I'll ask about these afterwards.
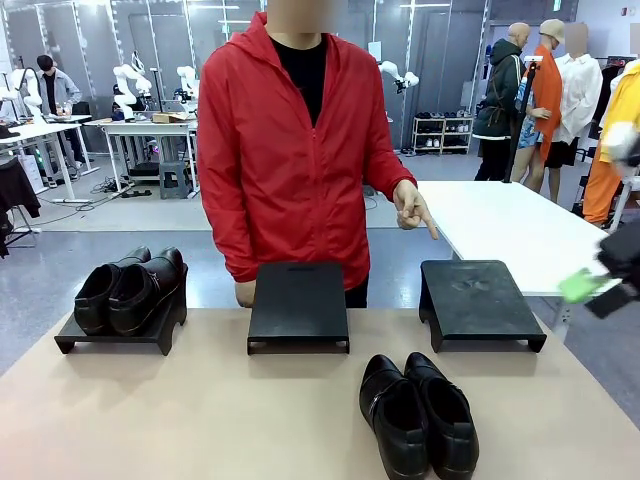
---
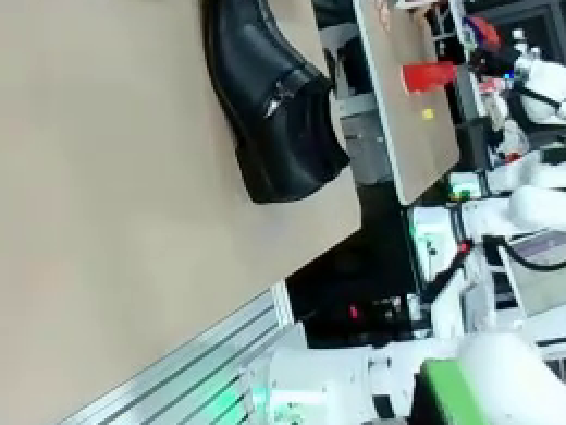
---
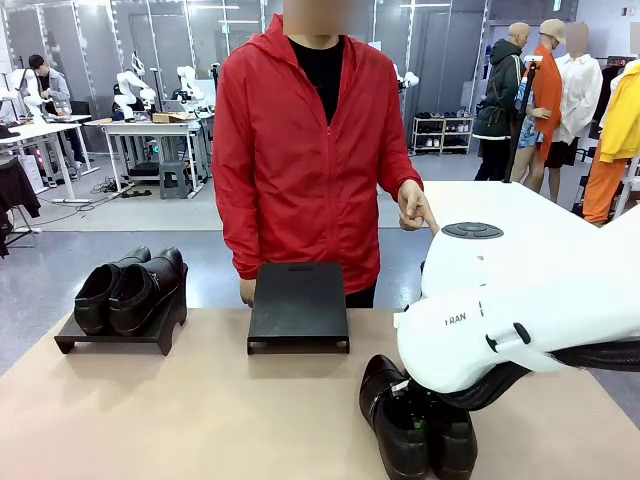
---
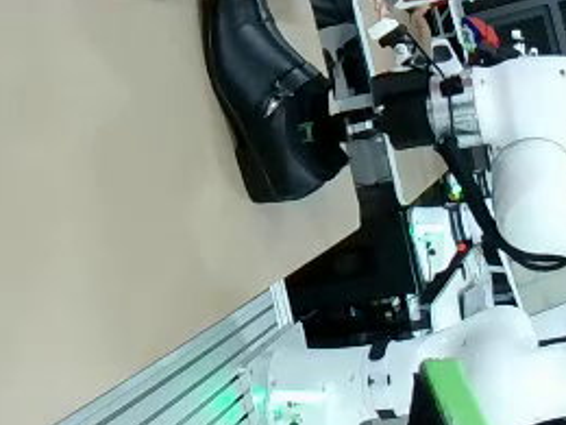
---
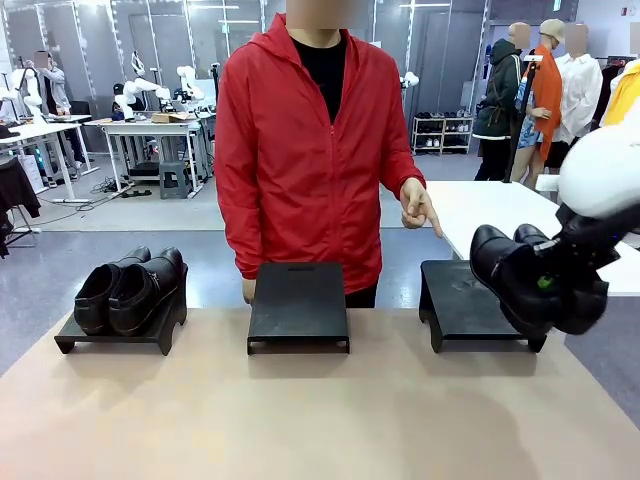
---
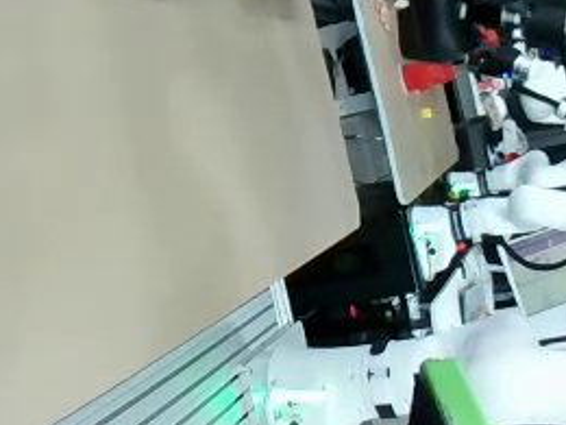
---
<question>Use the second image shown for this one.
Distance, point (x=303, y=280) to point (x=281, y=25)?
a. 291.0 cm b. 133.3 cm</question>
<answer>b. 133.3 cm</answer>
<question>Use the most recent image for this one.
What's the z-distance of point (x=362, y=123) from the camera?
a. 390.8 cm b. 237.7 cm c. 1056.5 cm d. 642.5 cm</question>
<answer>b. 237.7 cm</answer>
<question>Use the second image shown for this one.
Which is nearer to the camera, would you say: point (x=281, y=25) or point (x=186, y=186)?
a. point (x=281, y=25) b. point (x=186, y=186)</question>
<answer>b. point (x=186, y=186)</answer>
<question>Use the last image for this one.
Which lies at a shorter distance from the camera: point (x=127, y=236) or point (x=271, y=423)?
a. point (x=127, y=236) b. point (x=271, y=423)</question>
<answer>a. point (x=127, y=236)</answer>
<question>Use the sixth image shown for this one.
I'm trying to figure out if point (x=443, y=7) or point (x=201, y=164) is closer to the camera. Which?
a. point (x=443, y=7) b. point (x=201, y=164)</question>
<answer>b. point (x=201, y=164)</answer>
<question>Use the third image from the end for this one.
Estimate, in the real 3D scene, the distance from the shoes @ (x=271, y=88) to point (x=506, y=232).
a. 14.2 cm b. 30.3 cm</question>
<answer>b. 30.3 cm</answer>
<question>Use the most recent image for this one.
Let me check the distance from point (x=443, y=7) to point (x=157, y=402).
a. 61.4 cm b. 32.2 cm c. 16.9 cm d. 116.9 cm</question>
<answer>a. 61.4 cm</answer>
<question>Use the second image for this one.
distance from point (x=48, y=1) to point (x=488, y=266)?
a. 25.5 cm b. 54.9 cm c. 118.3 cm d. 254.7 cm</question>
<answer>d. 254.7 cm</answer>
